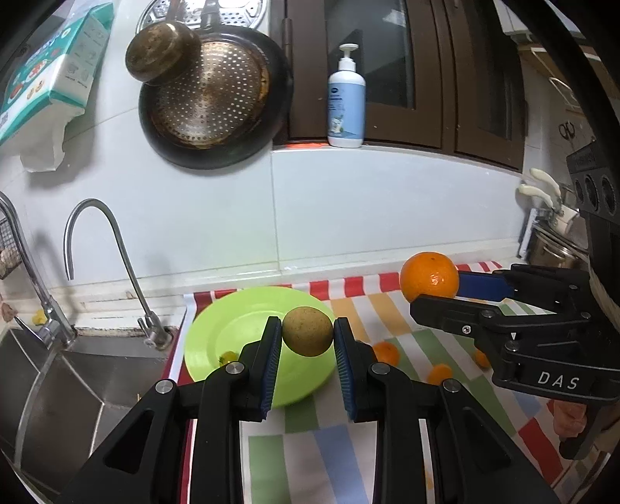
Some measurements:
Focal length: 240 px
### Please tell me the depth of the surface at 194,351 as seen from the camera.
1. 17.9 cm 2. 28.4 cm
2.

### What's the additional depth of the surface at 378,83 compared with the surface at 200,152?
1. 37.2 cm 2. 78.1 cm 3. 17.7 cm 4. 8.4 cm
4.

### How far away from the viewer does the surface at 372,232 sit?
1. 72.0 cm 2. 41.8 cm
2.

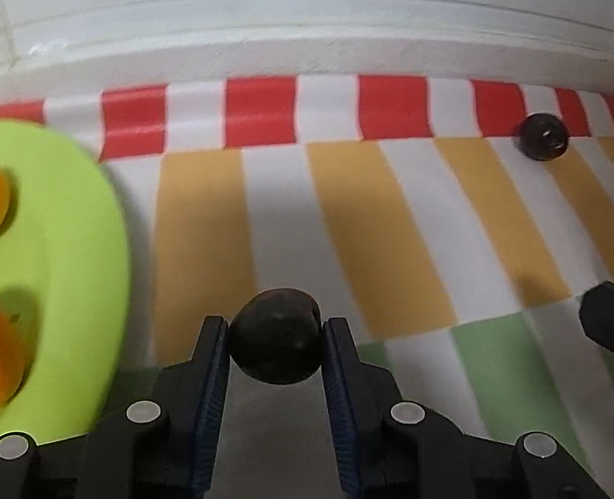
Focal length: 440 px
### Please tell me the depth of the surface at 525,262 as seen from the camera.
1. 18.3 cm 2. 11.7 cm
1.

### How far away from the viewer does the surface at 172,469 sit?
1. 15.8 cm 2. 23.6 cm 3. 10.6 cm 4. 7.1 cm
4.

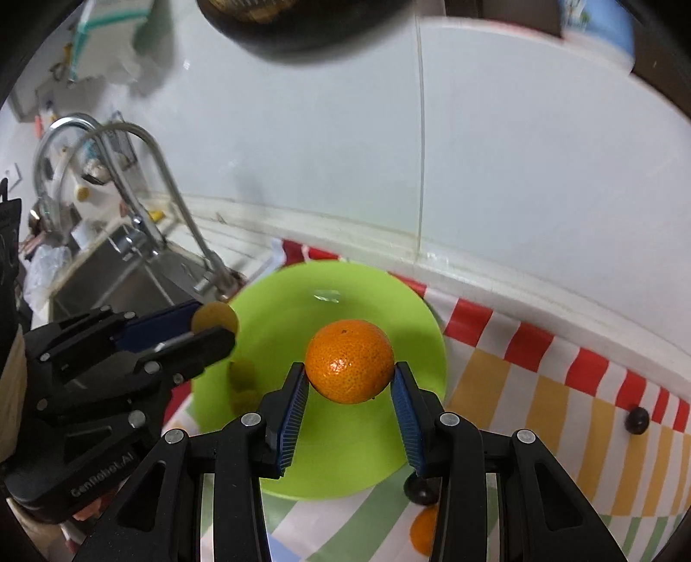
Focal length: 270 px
### Please tell me the depth of the surface at 530,134 as seen from the camera.
1. 21.3 cm 2. 11.5 cm 3. 39.3 cm 4. 6.3 cm
2.

### How far away from the viewer does the surface at 347,169 sit?
1. 21.6 cm 2. 46.2 cm 3. 67.5 cm 4. 31.6 cm
1.

